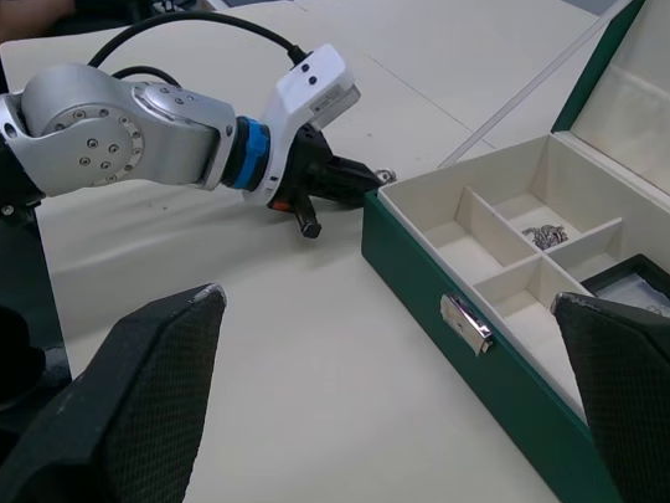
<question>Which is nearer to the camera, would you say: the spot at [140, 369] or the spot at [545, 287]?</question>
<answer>spot at [140, 369]</answer>
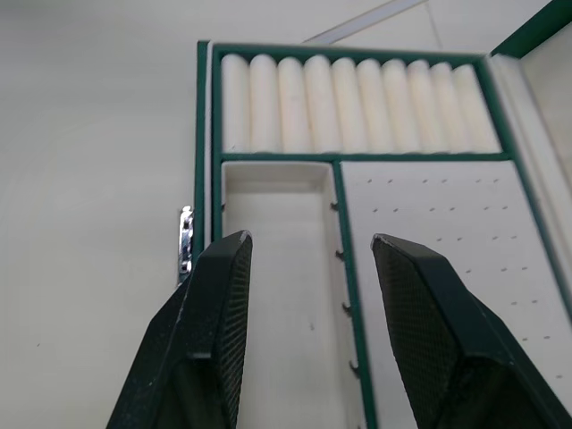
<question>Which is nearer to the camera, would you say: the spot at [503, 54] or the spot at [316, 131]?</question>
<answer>spot at [316, 131]</answer>
